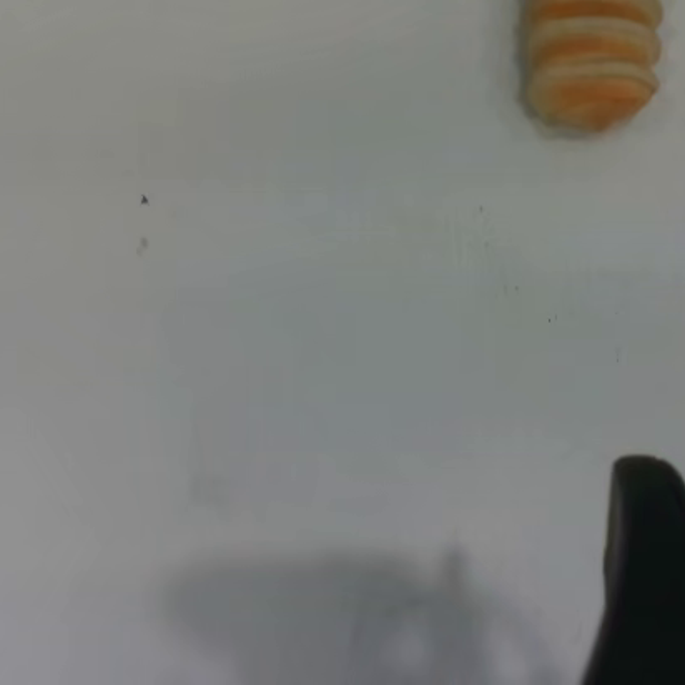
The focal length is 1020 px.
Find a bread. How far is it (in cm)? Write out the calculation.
Pixel: (594, 4)
Edge pixels: (521, 9), (662, 9)
Size in pixels = 662 - 521 = 141 px
Actual size ≈ 6.6 cm
Depth = focal length × actual size / size in pixels = 1020 × 6.6 / 141 = 47.7 cm
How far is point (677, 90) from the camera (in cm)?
50.2
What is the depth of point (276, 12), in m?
0.492
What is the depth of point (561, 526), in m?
0.447
